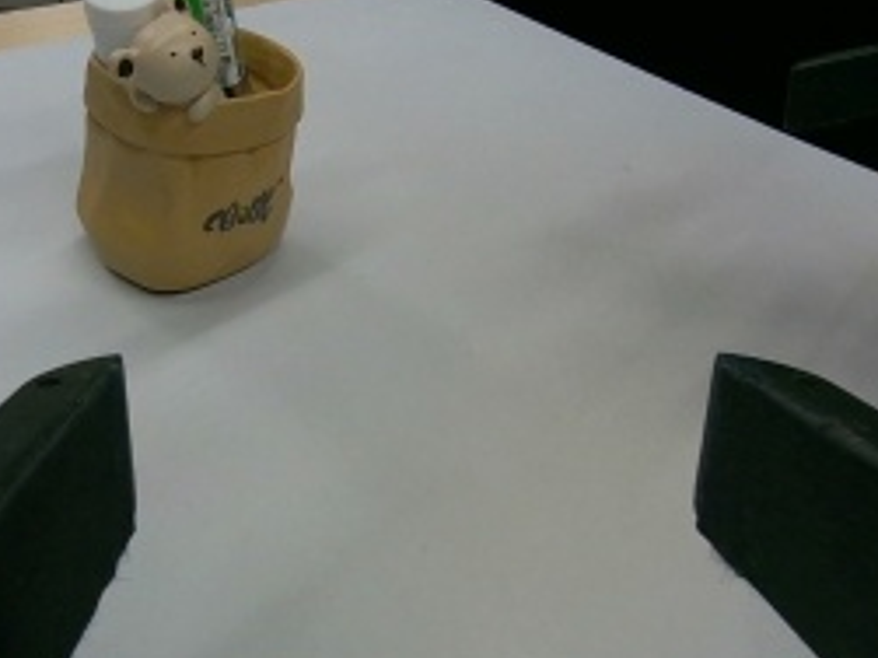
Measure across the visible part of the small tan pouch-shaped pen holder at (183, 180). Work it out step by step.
Real span ≈ 7.3 cm
Opposite edges: (84, 151), (287, 165)
Span in the image = √((287 − 84)² + (165 − 151)²) = 203 px
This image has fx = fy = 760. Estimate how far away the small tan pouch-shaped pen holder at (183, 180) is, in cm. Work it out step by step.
Distance from the camera = focal length × real span / span in the image = 760 × 7.3 / 203 = 27.3 cm
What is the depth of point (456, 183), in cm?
39.8
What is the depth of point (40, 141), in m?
0.358
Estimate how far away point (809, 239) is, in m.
0.418
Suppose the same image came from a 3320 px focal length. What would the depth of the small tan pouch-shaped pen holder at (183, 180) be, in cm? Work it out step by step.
Distance from the camera = focal length × real span / span in the image = 3320 × 7.3 / 203 = 119.4 cm
